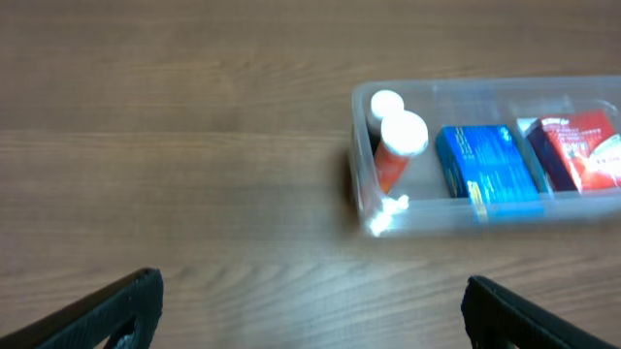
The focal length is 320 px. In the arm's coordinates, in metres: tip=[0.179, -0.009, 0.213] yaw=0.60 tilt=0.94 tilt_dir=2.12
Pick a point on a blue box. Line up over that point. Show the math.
Blue box: at (486, 170)
Spot straight below the gripper: (292, 322)
Offset right in the picture ≈ 0.205 m
Offset up in the picture ≈ 0.151 m
Picture right, in the arm's axes = (cos(yaw), sin(yaw)) = (cos(0.60), sin(0.60)) = (0.825, 0.565)
Picture up, in the arm's axes = (-sin(yaw), cos(yaw)) = (-0.565, 0.825)
Move = offset right · picture right + offset up · picture up = 0.205 · (0.825, 0.565) + 0.151 · (-0.565, 0.825) = (0.084, 0.240) m
Target = tip + move = (0.179, -0.009) + (0.084, 0.240) = (0.263, 0.231) m
Length of the move = √(0.084² + 0.240²) = 0.254 m
Lined up before the move (within 0.02 m)? 0.254 ≥ 0.02, so no
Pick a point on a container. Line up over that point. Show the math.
Container: at (417, 211)
Spot straight below the gripper: (292, 322)
Offset right in the picture ≈ 0.094 m
Offset up in the picture ≈ 0.077 m
Picture right, in the arm's axes = (cos(yaw), sin(yaw)) = (cos(0.60), sin(0.60)) = (0.825, 0.565)
Picture up, in the arm's axes = (-sin(yaw), cos(yaw)) = (-0.565, 0.825)
Move = offset right · picture right + offset up · picture up = 0.094 · (0.825, 0.565) + 0.077 · (-0.565, 0.825) = (0.034, 0.117) m
Target = tip + move = (0.179, -0.009) + (0.034, 0.117) = (0.213, 0.108) m
Length of the move = √(0.034² + 0.117²) = 0.122 m
Lined up before the move (within 0.02 m)? 0.122 ≥ 0.02, so no
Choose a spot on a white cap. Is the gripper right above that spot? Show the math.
White cap: at (404, 126)
Spot straight below the gripper: (292, 322)
Offset right in the picture ≈ 0.074 m
Offset up in the picture ≈ 0.125 m
Picture right, in the arm's axes = (cos(yaw), sin(yaw)) = (cos(0.60), sin(0.60)) = (0.825, 0.565)
Picture up, in the arm's axes = (-sin(yaw), cos(yaw)) = (-0.565, 0.825)
Move = offset right · picture right + offset up · picture up = 0.074 · (0.825, 0.565) + 0.125 · (-0.565, 0.825) = (-0.010, 0.145) m
Target = tip + move = (0.179, -0.009) + (-0.010, 0.145) = (0.169, 0.136) m
Length of the move = √((-0.010)² + 0.145²) = 0.145 m
Lined up (within 0.02 m)? 0.145 ≥ 0.02, so no
